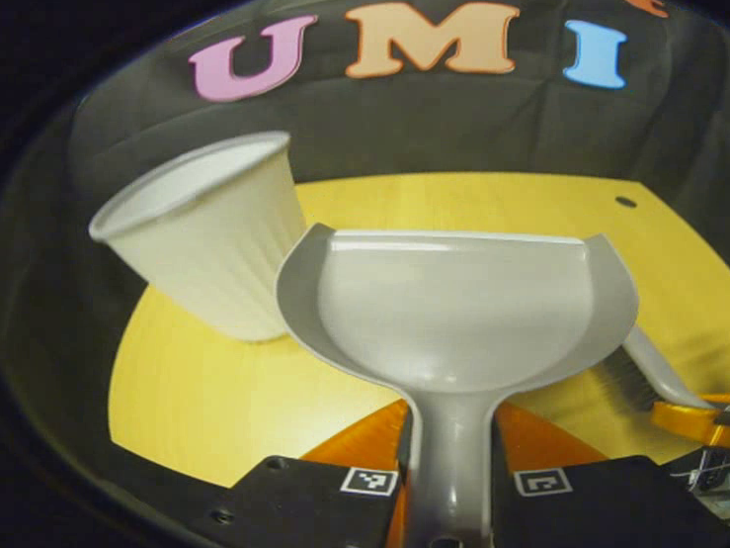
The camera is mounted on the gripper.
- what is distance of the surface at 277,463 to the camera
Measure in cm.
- It's 7.8 centimetres away.
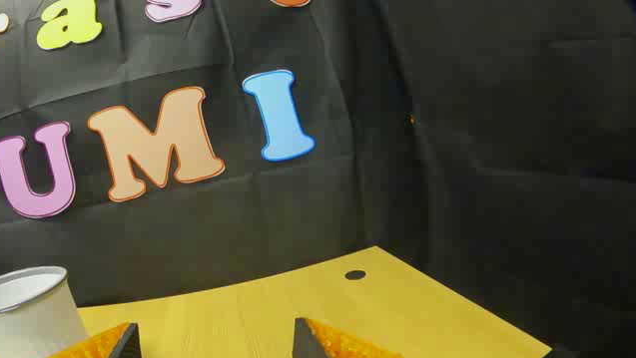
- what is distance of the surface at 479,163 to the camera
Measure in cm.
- It's 78.3 centimetres away.
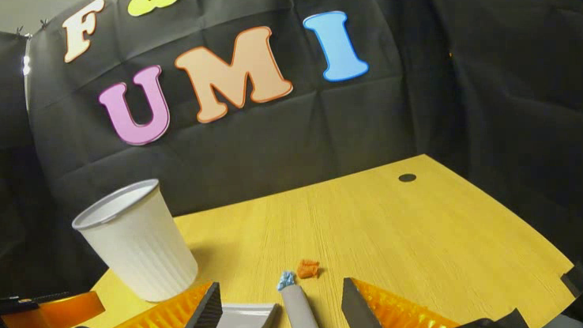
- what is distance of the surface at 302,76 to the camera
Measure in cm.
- It's 70.2 centimetres away.
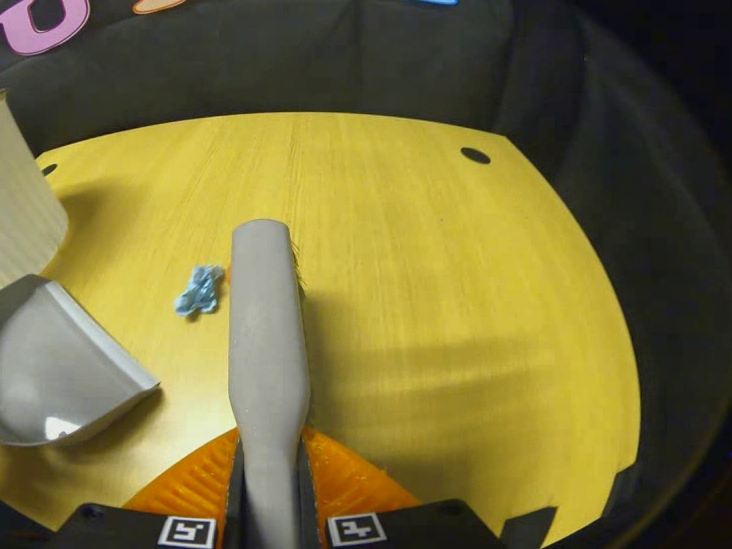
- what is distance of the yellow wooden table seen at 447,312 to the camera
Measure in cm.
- It's 25.1 centimetres away.
